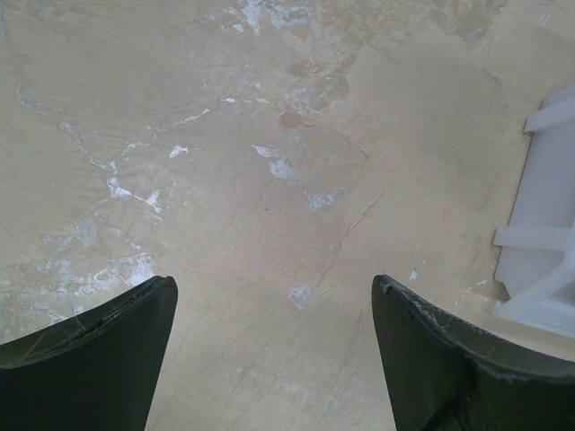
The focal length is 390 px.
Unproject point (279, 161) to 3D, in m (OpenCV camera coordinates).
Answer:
(-0.005, -0.039, 0.277)

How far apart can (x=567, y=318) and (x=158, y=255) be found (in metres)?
0.28

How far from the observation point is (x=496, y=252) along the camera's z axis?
28.9cm

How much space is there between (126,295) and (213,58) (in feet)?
0.68

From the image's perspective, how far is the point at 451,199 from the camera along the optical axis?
28.7cm

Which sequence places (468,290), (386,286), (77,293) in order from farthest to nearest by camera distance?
(468,290)
(77,293)
(386,286)

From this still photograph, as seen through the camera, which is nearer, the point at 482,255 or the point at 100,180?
the point at 100,180

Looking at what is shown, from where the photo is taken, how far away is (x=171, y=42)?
27.2cm

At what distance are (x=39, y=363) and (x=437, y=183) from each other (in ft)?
0.90

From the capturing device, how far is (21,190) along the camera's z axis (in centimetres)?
26.2

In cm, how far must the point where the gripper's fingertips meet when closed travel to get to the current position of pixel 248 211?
13.1

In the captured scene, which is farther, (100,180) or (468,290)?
(468,290)

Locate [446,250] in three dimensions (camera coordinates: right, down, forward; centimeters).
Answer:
(11.9, 2.6, 28.6)

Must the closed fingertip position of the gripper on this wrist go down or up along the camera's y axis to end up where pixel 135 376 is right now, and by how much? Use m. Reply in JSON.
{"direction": "down", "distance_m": 0.019}

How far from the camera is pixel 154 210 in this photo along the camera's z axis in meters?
0.27

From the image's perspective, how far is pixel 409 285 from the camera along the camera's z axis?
0.928 feet

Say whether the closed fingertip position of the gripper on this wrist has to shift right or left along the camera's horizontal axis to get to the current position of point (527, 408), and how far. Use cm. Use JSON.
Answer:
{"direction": "right", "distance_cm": 3.9}

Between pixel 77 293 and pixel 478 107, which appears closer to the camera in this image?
pixel 77 293

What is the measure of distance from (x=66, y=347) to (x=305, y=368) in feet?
0.73

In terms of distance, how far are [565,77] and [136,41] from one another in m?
0.33

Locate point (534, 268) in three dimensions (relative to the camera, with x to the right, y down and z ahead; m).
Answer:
(0.157, 0.034, 0.242)

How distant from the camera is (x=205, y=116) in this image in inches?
10.74

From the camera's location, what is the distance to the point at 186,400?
10.56 inches

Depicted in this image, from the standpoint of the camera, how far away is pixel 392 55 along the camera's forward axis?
285 mm

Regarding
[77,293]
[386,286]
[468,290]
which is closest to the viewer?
[386,286]

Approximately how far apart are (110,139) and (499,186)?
0.936 ft

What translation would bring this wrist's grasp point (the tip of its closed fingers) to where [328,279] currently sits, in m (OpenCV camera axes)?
(0.035, 0.020, 0.130)
